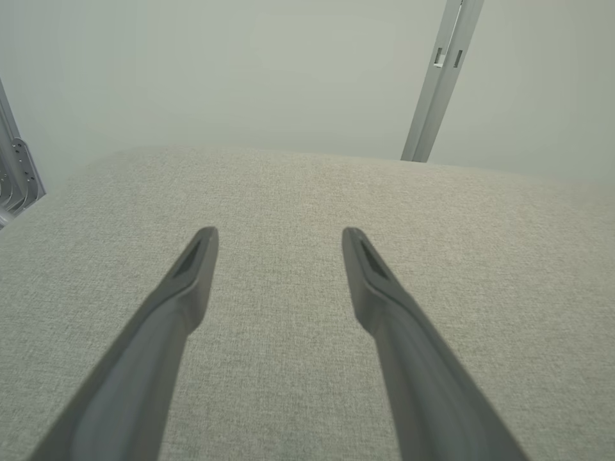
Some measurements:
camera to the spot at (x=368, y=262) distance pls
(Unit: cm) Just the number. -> 9.1
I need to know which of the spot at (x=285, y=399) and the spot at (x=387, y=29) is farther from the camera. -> spot at (x=387, y=29)
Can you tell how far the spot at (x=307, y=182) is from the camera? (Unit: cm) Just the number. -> 37.6
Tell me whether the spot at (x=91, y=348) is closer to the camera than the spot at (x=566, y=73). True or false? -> true
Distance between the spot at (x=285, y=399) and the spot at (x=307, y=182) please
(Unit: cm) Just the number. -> 25.0
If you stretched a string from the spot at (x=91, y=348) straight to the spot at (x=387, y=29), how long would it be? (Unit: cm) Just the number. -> 73.0
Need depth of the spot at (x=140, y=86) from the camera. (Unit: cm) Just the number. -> 65.8
